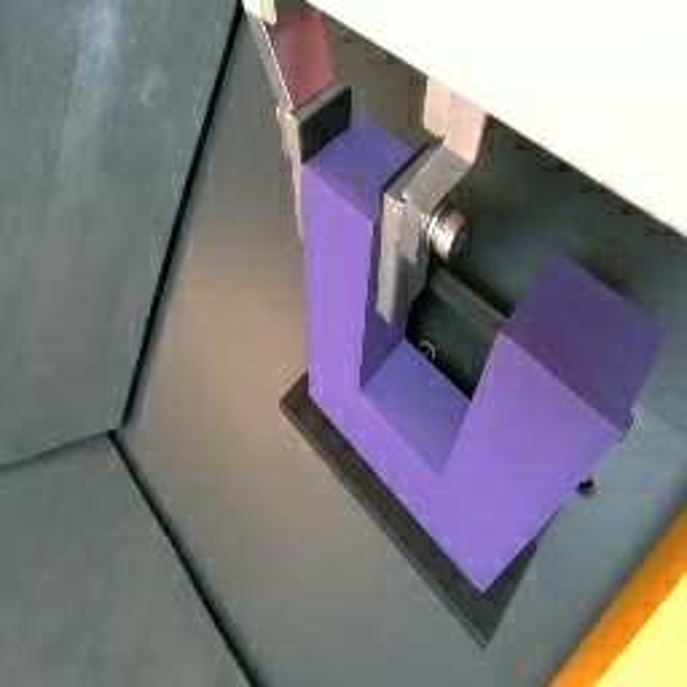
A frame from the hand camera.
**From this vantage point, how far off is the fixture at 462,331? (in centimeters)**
19.1 cm.

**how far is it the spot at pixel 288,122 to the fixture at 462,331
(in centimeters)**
10.8 cm.

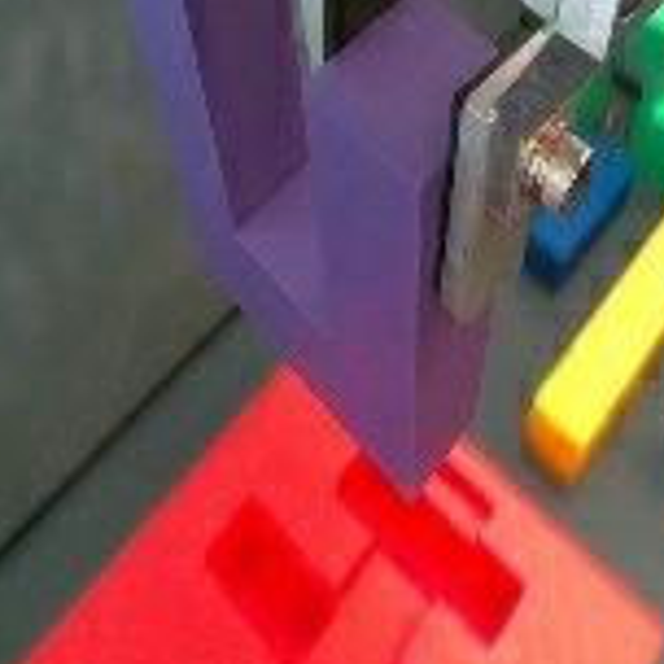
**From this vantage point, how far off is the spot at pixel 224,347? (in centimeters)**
48.9 cm.

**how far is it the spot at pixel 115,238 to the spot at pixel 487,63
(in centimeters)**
36.3 cm.

